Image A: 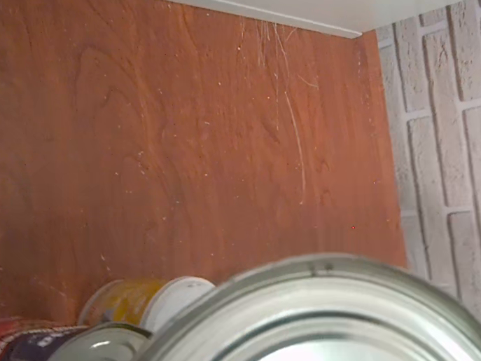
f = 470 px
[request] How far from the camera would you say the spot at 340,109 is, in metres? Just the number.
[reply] 0.593
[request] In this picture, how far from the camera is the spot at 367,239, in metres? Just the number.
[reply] 0.613
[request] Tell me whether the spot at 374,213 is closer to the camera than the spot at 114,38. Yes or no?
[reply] No
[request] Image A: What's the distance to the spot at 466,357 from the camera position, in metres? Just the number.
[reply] 0.076
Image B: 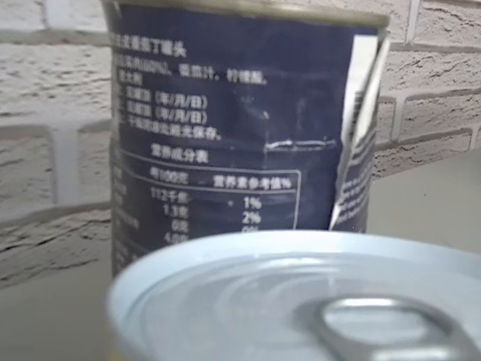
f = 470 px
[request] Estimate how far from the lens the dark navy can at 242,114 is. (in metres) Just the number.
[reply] 0.109
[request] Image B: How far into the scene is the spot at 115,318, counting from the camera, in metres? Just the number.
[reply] 0.071
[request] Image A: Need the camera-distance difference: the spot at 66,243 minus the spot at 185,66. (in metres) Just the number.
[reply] -0.086
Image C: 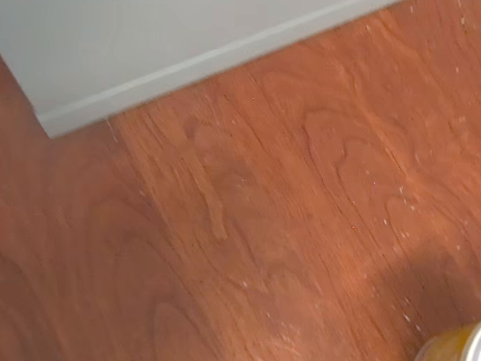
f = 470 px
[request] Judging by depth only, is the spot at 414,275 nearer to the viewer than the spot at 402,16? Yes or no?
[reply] Yes
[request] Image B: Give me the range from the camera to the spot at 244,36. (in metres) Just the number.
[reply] 0.105
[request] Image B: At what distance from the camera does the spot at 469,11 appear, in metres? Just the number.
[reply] 0.486
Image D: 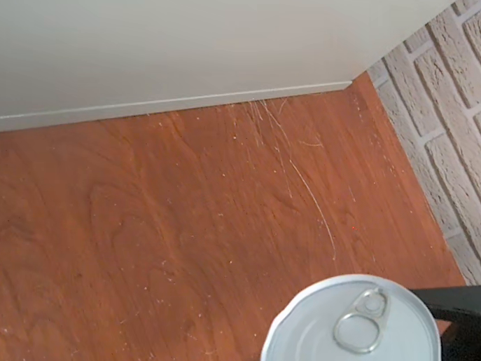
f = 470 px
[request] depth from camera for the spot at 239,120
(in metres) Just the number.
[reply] 0.514
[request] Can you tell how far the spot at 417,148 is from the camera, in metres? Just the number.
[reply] 0.735
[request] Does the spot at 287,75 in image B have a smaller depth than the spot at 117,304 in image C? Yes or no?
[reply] Yes
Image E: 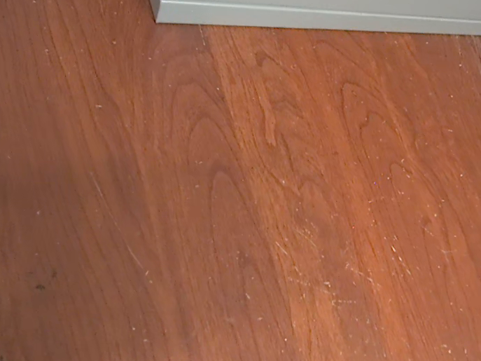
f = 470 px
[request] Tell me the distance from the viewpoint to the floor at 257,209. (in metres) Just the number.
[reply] 0.313
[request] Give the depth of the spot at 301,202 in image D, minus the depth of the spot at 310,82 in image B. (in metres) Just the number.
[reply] 0.412
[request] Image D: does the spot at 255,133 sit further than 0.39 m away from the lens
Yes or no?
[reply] Yes
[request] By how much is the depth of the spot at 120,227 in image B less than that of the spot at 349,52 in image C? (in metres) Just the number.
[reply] 0.198
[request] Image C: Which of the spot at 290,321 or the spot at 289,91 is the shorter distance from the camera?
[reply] spot at 290,321
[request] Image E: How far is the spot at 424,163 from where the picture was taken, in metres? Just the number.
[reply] 0.379
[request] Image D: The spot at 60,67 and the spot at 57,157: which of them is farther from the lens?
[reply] spot at 57,157
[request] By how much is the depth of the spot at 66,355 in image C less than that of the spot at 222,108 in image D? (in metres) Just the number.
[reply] 0.249
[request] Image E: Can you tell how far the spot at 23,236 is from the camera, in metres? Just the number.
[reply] 0.266
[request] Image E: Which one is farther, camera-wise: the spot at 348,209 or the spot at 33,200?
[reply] spot at 348,209
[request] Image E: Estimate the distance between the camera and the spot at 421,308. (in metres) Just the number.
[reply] 0.323
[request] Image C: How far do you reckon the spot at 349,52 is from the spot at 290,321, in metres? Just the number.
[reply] 0.180
